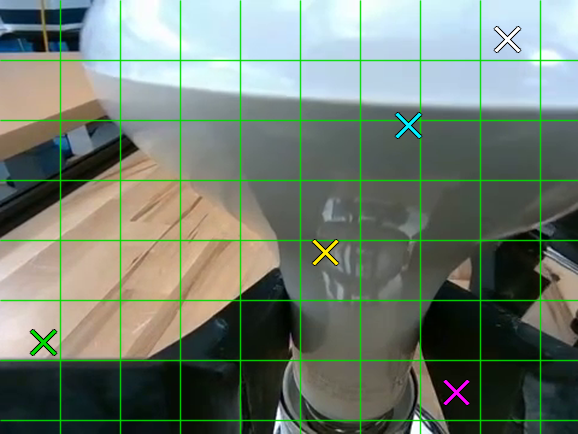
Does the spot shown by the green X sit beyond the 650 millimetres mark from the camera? no
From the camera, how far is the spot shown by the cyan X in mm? 46 millimetres
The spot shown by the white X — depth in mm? 45 millimetres
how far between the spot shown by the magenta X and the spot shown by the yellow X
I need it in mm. 41 millimetres
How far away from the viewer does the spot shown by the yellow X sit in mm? 66 millimetres
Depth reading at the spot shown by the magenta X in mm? 76 millimetres
